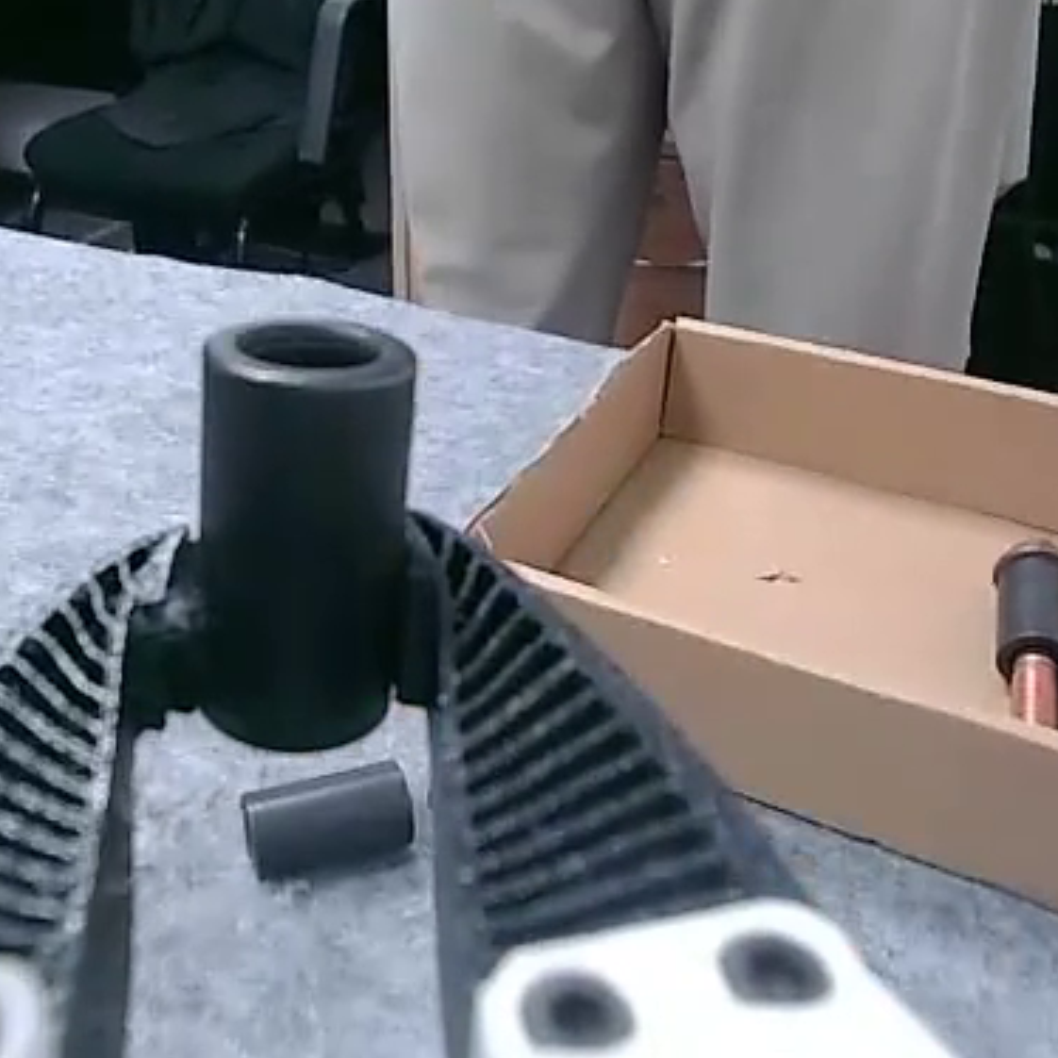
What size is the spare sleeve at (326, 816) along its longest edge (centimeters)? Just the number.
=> 3.4
